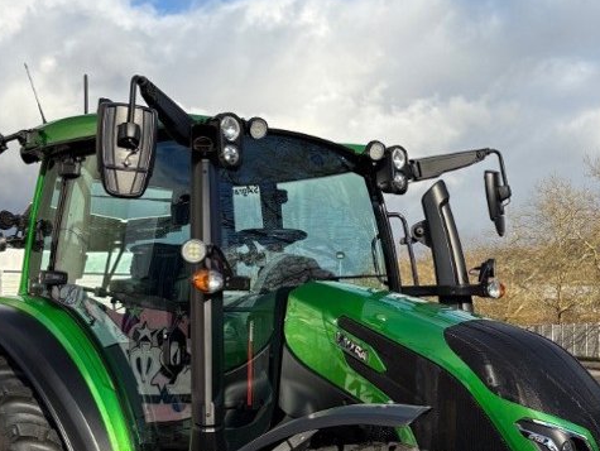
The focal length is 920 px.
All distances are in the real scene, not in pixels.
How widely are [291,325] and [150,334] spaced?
2.51 ft

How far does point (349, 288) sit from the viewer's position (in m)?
3.61

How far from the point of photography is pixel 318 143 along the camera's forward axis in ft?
14.1

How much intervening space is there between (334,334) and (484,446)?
2.35 ft

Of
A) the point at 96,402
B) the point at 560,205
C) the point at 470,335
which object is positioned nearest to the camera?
the point at 470,335

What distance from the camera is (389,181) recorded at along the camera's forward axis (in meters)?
4.39

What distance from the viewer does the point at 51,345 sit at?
410cm

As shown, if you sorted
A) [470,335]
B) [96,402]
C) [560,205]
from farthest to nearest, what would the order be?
1. [560,205]
2. [96,402]
3. [470,335]

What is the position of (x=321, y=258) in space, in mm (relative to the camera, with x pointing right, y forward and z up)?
(95, 4030, -144)

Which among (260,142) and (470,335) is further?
(260,142)

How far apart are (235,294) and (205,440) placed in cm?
59

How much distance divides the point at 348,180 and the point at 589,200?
4565 cm

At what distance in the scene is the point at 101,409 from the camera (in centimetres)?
393

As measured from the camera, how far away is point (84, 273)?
175 inches

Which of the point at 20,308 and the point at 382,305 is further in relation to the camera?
the point at 20,308

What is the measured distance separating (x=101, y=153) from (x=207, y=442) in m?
1.11

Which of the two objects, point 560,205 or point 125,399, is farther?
point 560,205

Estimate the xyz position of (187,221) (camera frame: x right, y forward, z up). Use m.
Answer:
(-0.47, 3.92, 0.01)

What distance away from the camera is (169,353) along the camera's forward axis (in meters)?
3.86

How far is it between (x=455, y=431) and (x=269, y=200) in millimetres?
1358

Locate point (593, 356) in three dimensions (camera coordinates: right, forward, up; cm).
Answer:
(1603, 4898, -717)

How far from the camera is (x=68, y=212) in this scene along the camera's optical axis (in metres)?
4.60

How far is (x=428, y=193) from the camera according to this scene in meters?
4.65
